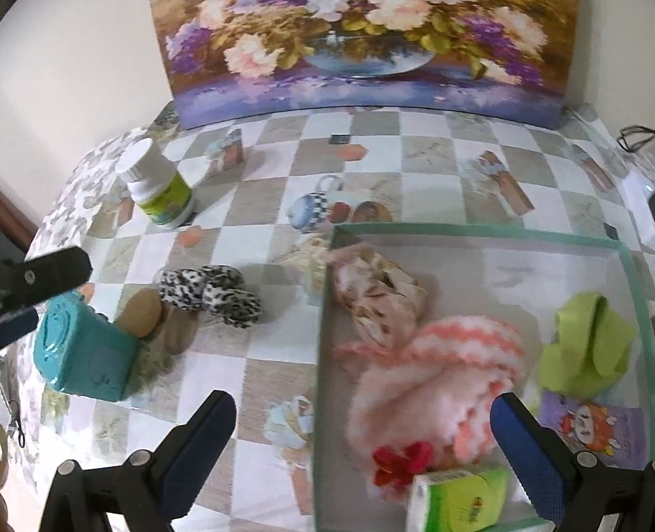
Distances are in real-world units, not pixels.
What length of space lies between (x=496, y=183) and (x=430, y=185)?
7.5cm

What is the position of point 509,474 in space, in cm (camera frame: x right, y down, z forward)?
(12.8, 14.7, 15.2)

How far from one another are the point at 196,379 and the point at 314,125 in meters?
0.327

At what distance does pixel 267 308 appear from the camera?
0.255 meters

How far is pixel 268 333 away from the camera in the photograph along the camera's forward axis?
243 millimetres

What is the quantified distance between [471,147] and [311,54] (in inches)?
9.54

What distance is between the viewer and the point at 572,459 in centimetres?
4.9

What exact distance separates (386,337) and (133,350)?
24.2cm

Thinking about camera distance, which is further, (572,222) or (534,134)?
(534,134)

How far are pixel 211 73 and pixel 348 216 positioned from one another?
327 mm

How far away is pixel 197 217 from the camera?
32.8 centimetres

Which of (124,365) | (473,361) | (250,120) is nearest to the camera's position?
(473,361)

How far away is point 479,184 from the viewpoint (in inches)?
11.20

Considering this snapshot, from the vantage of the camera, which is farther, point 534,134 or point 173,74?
point 173,74

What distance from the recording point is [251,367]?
0.231m

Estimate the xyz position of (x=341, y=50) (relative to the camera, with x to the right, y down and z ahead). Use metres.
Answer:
(0.009, -0.288, 0.331)

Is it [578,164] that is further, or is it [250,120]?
[250,120]

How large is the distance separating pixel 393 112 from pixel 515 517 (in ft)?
1.505

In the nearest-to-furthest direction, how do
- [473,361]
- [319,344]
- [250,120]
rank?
1. [473,361]
2. [319,344]
3. [250,120]

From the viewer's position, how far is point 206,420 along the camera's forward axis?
0.082 meters

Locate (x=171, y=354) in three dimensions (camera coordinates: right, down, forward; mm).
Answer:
(-147, 77, 248)

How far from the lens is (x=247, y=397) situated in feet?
0.717

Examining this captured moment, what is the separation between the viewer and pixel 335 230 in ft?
0.795
